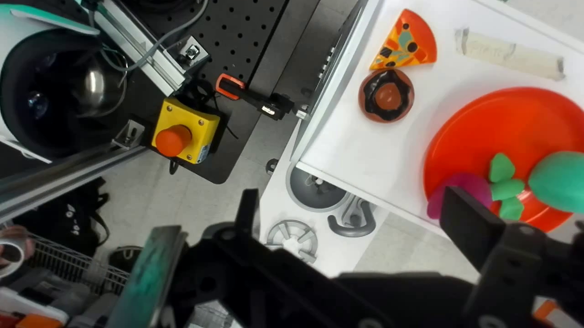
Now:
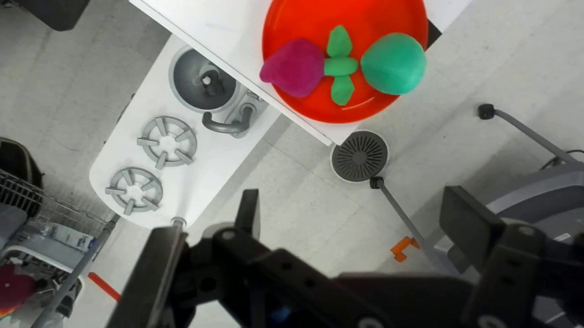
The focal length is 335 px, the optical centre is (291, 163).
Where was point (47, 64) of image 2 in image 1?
[166, 178]
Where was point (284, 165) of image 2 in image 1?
[388, 236]
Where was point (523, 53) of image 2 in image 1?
out of view
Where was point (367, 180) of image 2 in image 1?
hidden
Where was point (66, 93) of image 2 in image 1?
[182, 200]
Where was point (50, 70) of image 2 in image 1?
[168, 183]
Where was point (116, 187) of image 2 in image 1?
hidden
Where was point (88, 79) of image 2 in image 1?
[199, 185]
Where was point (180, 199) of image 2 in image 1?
hidden
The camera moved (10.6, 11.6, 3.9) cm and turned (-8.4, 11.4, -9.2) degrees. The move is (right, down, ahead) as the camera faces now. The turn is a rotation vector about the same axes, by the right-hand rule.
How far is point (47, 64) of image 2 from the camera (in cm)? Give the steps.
Same point in image 1: (166, 178)
Lens distortion: small
Without the rotation = (166, 178) rotated by (8.4, -11.4, 9.2) degrees = (85, 99)
Disparity in x = 85 - 47 = 38 px
Pixels from centre = 85 - 291 = -206 px
Depth = (focal length × move right - pixels from centre × move ahead) / disparity = (335 × 10.6 - (-206) × 3.9) / 38 = (3551 - (-803.4)) / 38 = 4354.4 / 38 = 114.6 cm
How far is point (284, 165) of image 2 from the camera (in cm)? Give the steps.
Same point in image 1: (388, 236)
Lens distortion: small
Without the rotation = (388, 236) rotated by (8.4, -11.4, 9.2) degrees = (309, 193)
Disparity in y = 193 - 165 = 28 px
Pixels from centre = 193 - 163 = 30 px
Depth = (focal length × move down - pixels from centre × move ahead) / disparity = (335 × 11.6 - 30 × 3.9) / 28 = (3886 - 117) / 28 = 3769 / 28 = 134.6 cm
